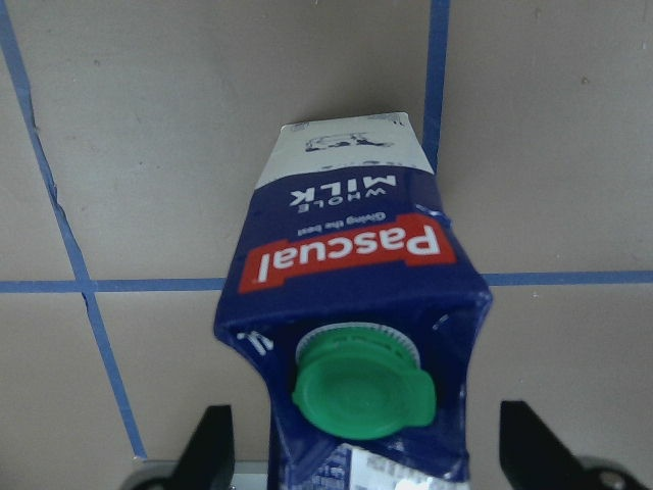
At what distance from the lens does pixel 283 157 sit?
21.2 centimetres

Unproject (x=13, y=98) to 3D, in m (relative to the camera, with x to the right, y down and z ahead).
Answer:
(-0.185, -0.086, 0.277)

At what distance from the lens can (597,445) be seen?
1.302 feet

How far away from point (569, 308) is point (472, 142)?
145 mm

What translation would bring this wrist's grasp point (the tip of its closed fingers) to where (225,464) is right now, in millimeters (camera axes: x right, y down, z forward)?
(-41, 6, -23)

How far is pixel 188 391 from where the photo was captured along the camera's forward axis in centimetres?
38.4

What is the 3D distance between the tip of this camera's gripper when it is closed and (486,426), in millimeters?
274

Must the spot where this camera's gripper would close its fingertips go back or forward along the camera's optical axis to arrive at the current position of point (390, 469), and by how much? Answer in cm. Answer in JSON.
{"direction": "back", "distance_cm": 2.4}

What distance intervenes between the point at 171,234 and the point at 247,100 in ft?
0.34

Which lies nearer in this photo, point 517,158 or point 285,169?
point 285,169

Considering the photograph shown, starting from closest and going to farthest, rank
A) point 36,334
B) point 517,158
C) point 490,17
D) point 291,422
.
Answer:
point 291,422 < point 490,17 < point 517,158 < point 36,334

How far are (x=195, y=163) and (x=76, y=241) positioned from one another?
105mm

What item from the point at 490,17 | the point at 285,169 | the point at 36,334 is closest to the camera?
the point at 285,169

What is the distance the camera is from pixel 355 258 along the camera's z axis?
4.99 inches

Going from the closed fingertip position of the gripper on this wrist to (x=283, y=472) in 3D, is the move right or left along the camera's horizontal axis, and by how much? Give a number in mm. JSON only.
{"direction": "left", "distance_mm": 25}

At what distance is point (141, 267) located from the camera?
0.33 metres

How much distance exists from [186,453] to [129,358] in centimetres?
28.1

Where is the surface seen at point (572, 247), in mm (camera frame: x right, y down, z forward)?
(160, 2, 311)

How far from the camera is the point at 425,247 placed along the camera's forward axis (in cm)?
12.4

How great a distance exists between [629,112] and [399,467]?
24.5cm

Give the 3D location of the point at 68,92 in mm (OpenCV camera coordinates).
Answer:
(-151, -89, 274)

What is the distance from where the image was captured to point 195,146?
11.32 inches

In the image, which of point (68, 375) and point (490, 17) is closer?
point (490, 17)

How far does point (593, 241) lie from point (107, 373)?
370mm

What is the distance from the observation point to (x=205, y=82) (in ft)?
0.88

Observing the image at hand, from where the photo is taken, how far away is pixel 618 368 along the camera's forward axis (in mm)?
356

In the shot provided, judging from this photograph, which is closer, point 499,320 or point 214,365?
point 499,320
